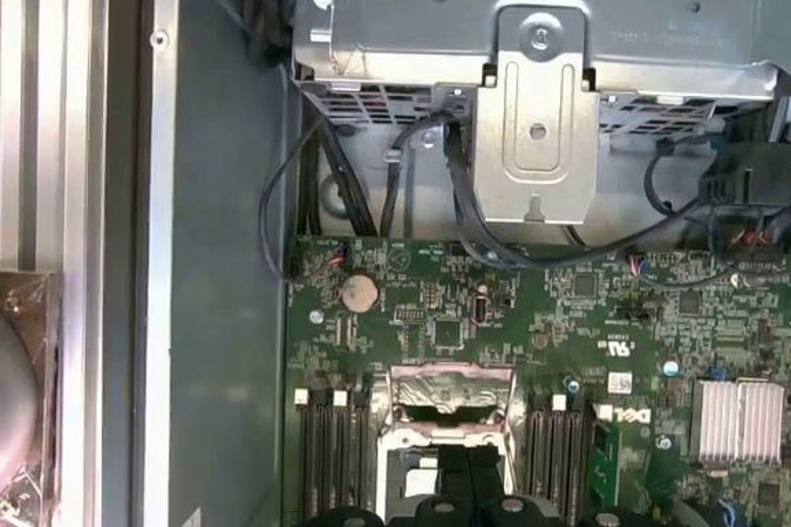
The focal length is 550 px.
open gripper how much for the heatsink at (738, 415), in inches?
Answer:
Roughly 1.9 inches.
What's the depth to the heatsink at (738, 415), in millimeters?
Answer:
Roughly 293 millimeters.
